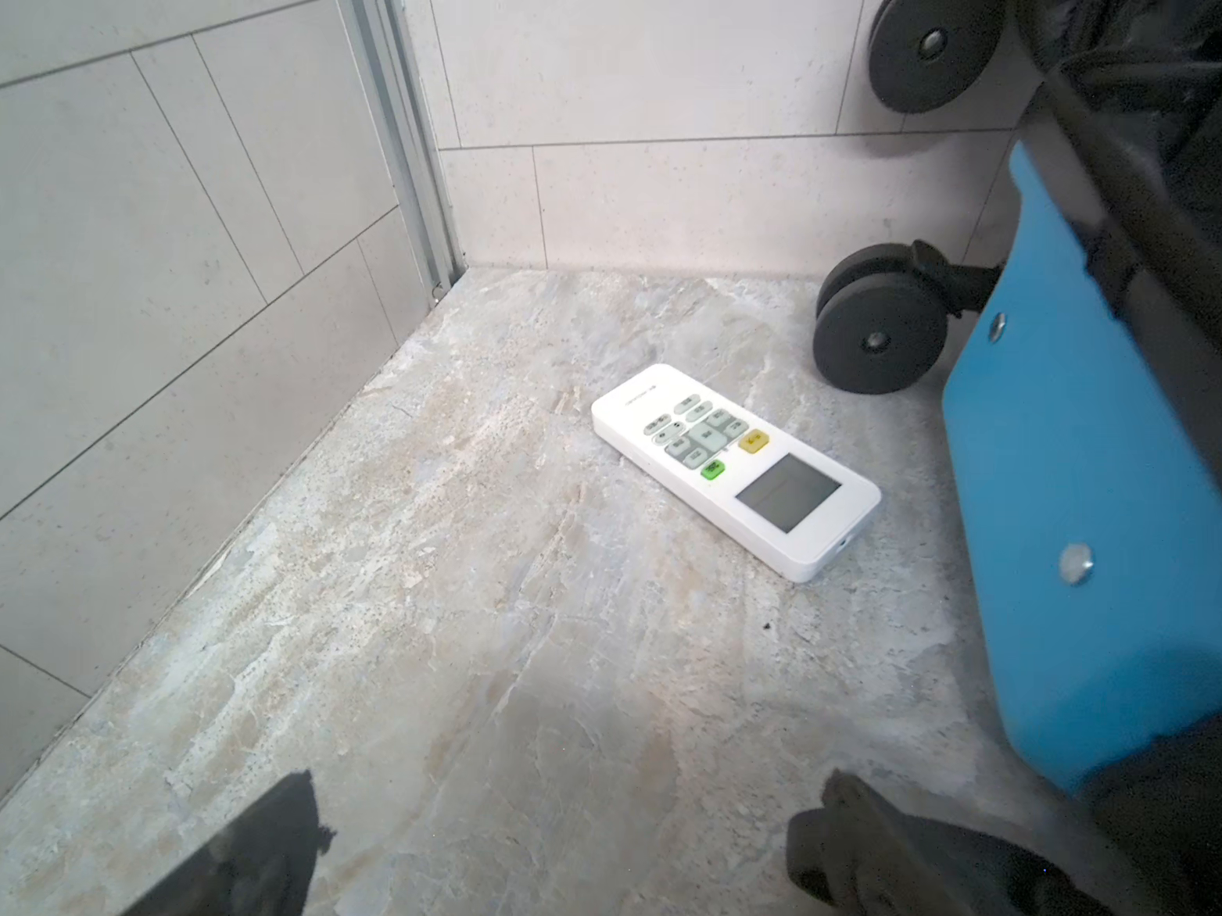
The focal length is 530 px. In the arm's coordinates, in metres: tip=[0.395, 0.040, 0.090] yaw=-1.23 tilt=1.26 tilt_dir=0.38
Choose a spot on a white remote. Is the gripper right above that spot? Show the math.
White remote: pixel (774, 493)
Where the gripper would land: (602, 895)
Error right in the picture ≈ 0.080 m
Error up in the picture ≈ 0.122 m
Picture right, in the arm's axes = (cos(yaw), sin(yaw)) = (cos(-1.23), sin(-1.23)) = (0.334, -0.942)
Picture up, in the arm's axes = (-sin(yaw), cos(yaw)) = (0.942, 0.334)
Move = error right × picture right + error up × picture up = 0.080 × (0.334, -0.942) + 0.122 × (0.942, 0.334) = (0.142, -0.035) m
New position = tip + move = (0.395, 0.040) + (0.142, -0.035) = (0.537, 0.005) m
Length of the move = √(0.142² + (-0.035)²) = 0.146 m
Lined up (within 0.02 m)? 0.146 ≥ 0.02, so no
